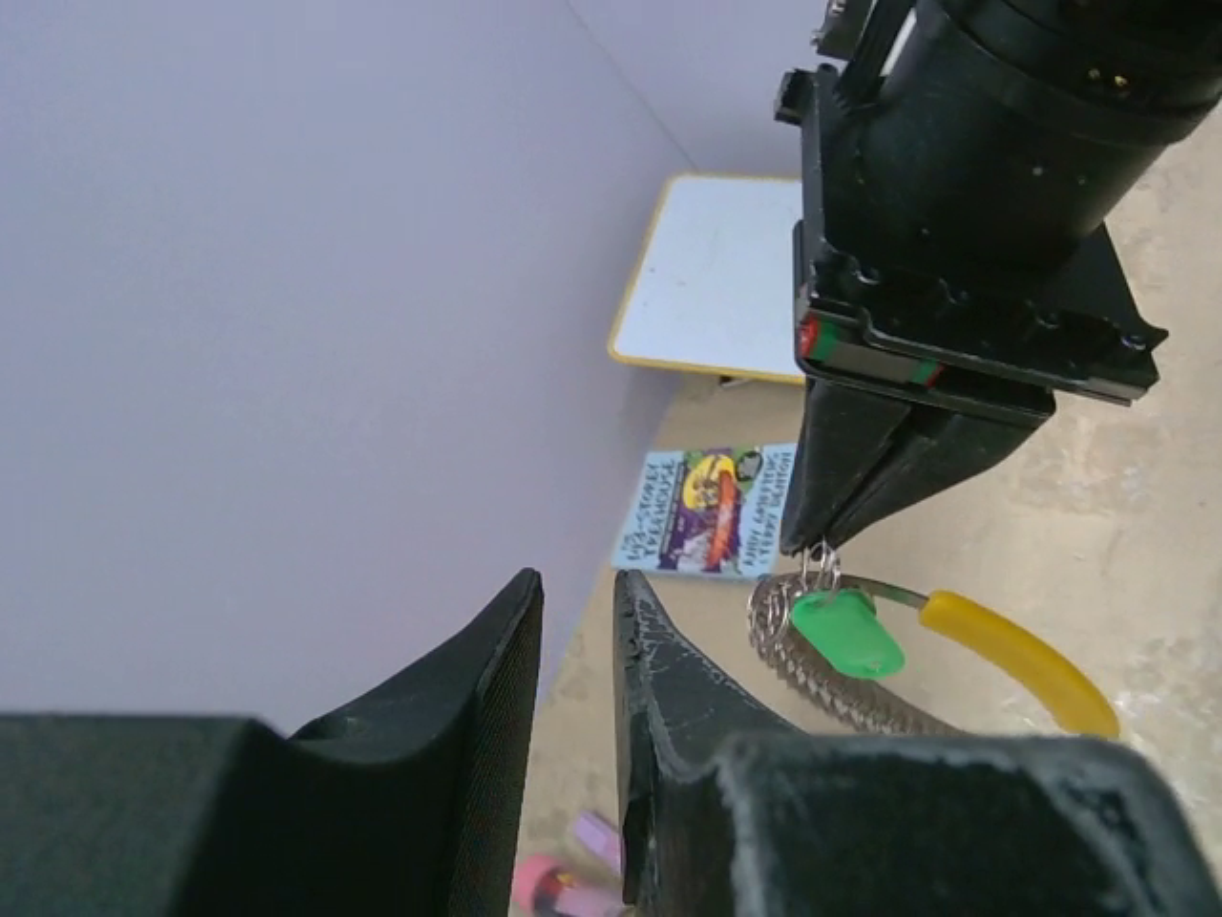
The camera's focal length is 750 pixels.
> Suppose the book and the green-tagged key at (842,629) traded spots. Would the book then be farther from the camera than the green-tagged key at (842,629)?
no
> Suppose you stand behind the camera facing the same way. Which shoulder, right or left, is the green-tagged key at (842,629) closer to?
right
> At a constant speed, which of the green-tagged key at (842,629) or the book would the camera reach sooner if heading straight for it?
the green-tagged key
